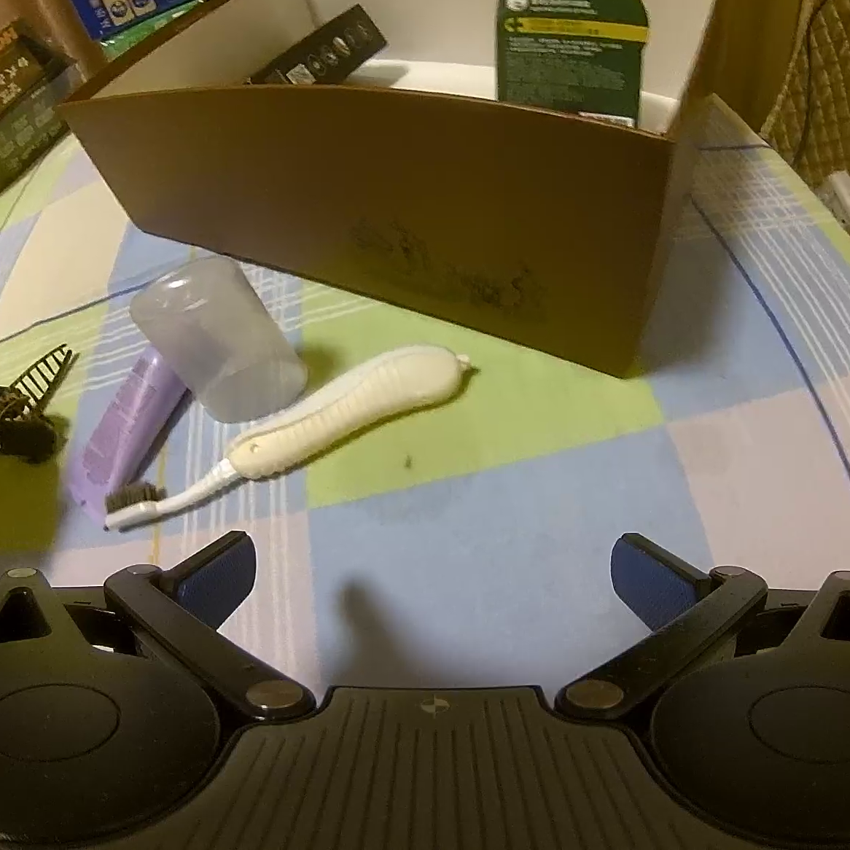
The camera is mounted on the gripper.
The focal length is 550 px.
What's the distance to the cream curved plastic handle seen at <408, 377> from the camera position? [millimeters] 218 millimeters
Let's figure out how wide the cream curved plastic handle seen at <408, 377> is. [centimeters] 2.3 centimeters
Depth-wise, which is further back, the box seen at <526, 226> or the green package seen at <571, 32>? The green package
